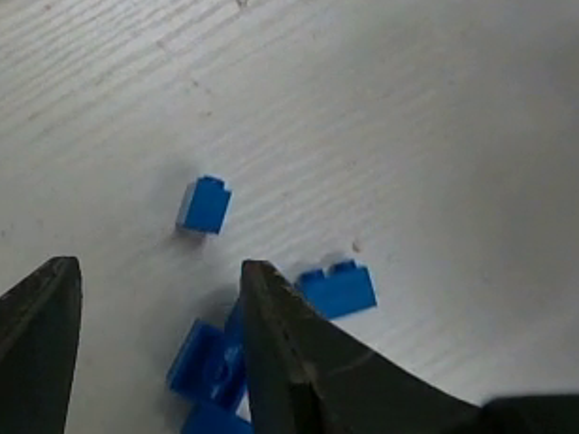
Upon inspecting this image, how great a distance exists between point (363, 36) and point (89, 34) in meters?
0.065

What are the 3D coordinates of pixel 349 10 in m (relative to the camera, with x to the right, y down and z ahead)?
(0.014, -0.049, 0.177)

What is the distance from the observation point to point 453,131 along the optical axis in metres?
0.184

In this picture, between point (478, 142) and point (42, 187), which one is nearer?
point (42, 187)

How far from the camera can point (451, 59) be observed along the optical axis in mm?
184

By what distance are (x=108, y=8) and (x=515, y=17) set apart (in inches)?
3.92

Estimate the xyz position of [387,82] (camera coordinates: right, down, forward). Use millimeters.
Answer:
(23, -32, 180)

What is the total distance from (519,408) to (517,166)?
159 millimetres

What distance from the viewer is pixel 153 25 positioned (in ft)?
0.544

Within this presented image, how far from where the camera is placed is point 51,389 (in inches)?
4.59

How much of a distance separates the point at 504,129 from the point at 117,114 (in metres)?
0.094

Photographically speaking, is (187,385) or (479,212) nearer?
(187,385)

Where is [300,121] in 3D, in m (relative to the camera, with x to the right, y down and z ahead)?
(0.002, -0.022, 0.175)

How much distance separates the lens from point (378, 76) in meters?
0.179

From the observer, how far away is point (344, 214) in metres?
0.177

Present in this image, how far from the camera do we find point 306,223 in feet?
0.574

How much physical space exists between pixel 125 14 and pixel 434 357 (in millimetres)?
109

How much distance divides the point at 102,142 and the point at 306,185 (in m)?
0.048

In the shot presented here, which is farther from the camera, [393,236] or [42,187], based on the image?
[393,236]

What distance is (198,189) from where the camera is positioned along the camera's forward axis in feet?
0.523

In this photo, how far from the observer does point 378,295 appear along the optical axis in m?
0.179
